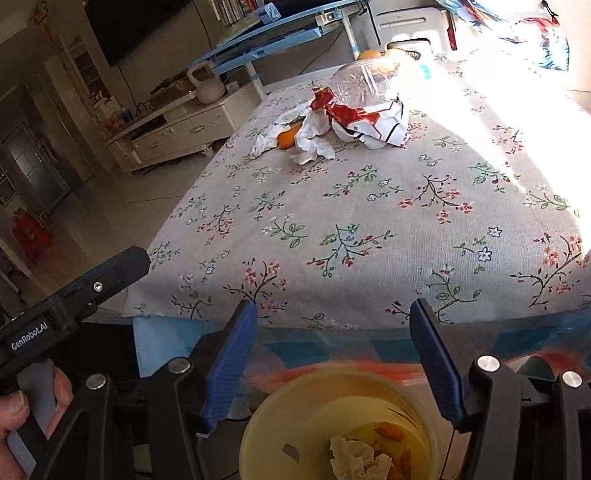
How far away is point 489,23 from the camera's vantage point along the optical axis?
0.72 metres

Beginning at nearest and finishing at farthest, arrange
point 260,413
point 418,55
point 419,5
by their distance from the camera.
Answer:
1. point 260,413
2. point 418,55
3. point 419,5

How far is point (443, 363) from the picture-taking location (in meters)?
0.07

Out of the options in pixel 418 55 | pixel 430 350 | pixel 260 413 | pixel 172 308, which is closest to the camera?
pixel 430 350

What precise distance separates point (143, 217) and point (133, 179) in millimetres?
955

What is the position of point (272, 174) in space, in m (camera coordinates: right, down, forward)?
(-0.026, -0.069, 0.318)

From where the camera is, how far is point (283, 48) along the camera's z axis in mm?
1006

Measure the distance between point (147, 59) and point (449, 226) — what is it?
2.50 metres

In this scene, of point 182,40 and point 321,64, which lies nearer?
point 321,64

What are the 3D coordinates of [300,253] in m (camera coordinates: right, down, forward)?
(0.004, 0.009, 0.210)

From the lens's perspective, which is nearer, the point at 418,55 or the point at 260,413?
the point at 260,413

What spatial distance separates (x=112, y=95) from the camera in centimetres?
229.9

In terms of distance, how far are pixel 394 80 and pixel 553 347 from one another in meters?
0.32

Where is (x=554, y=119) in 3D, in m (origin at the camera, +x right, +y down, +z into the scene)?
(0.247, -0.118, 0.194)

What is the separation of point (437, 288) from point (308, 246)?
0.09 metres

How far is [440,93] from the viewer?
321 millimetres

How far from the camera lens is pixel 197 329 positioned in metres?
0.29

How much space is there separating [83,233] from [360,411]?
2.54 metres

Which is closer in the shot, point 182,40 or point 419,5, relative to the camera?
point 419,5

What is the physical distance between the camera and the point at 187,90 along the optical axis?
1.54 metres

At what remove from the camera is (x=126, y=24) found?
156.2 cm

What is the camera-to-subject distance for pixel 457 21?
0.82 metres

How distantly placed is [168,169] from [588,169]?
2.26 metres
